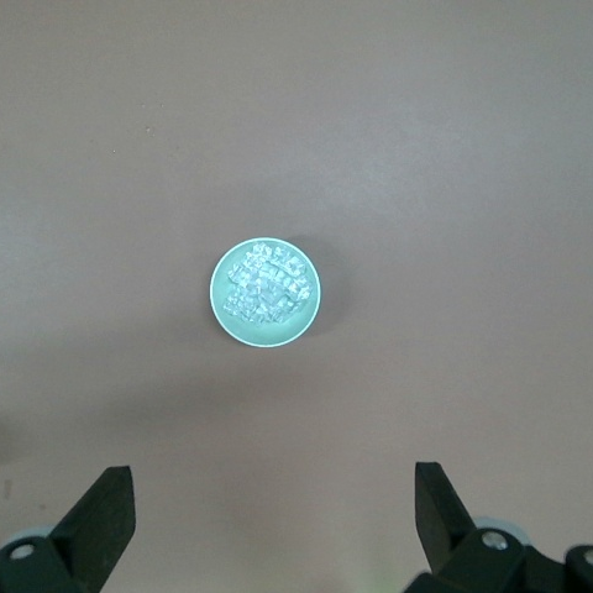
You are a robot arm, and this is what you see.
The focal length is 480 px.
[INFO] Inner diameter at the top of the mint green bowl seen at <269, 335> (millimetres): 125
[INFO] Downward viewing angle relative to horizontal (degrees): 82
